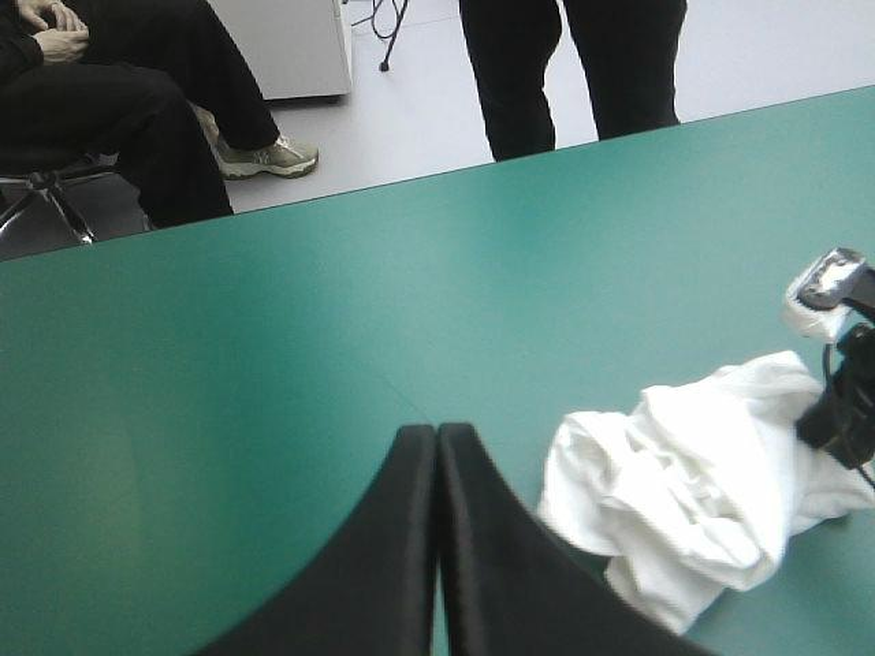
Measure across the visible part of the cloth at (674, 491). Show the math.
Actual size ≈ 16.3 cm
Edges: (585, 548), (803, 411)
Size in the image = √((803 - 585)² + (548 - 411)²) = 257 px
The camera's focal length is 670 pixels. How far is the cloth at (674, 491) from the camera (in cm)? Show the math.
Depth = focal length × actual size / size in the image = 670 × 16.3 / 257 = 42.5 cm
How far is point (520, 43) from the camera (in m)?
1.186
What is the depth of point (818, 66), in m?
2.059
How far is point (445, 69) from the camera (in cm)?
223.8
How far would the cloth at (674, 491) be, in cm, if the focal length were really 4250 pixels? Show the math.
Depth = focal length × actual size / size in the image = 4250 × 16.3 / 257 = 269.6 cm
